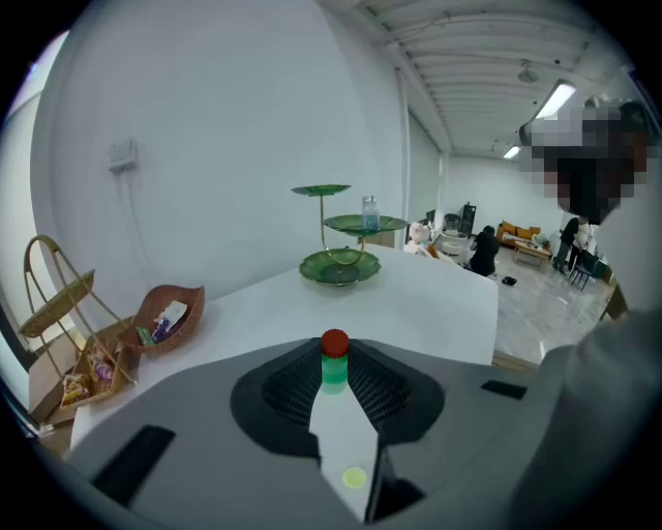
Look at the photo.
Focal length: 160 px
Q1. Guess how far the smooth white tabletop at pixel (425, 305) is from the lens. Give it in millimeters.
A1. I'd say 344 mm.

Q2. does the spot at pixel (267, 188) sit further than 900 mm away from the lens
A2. no

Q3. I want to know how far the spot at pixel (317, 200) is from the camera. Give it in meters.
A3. It's about 0.744 m away.

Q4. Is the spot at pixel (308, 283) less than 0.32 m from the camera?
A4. no

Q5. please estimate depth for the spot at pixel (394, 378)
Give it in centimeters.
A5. 6.1 cm.

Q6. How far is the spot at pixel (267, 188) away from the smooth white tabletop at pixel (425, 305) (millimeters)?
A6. The distance is about 659 mm.

